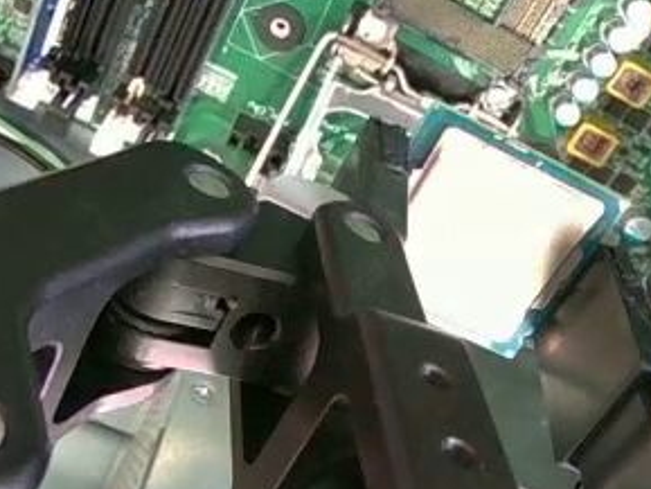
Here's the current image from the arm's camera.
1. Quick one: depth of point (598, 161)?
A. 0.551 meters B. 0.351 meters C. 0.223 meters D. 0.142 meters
C
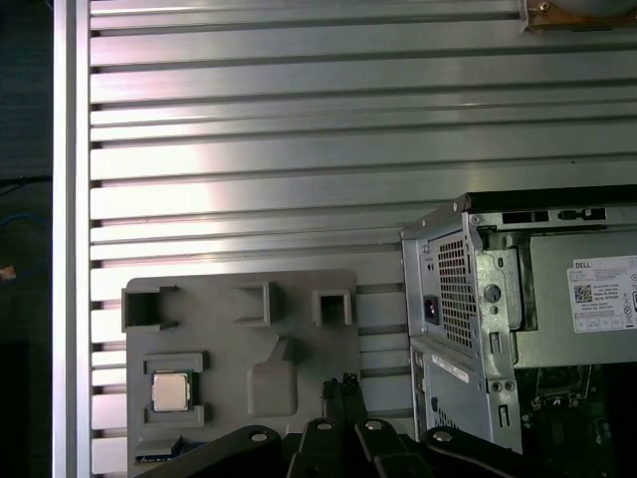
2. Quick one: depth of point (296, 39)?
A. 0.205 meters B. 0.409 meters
B
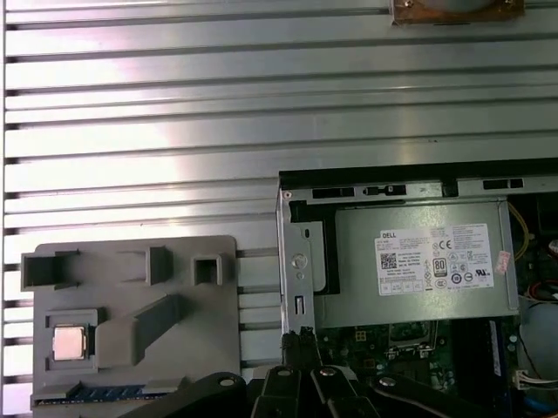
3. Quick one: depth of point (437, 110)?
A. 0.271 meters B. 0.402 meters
B
